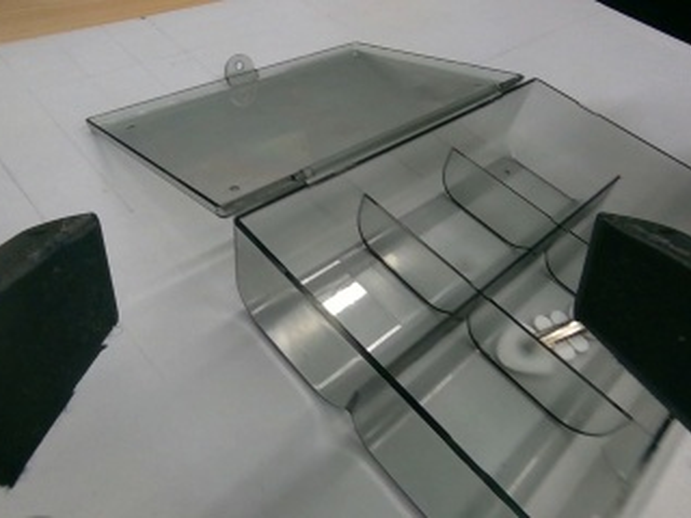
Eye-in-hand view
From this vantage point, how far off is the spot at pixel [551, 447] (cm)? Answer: 16.4 cm
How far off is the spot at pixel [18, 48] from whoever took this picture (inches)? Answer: 9.9 in
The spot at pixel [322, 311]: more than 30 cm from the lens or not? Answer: no
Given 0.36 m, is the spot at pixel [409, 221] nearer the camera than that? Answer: yes
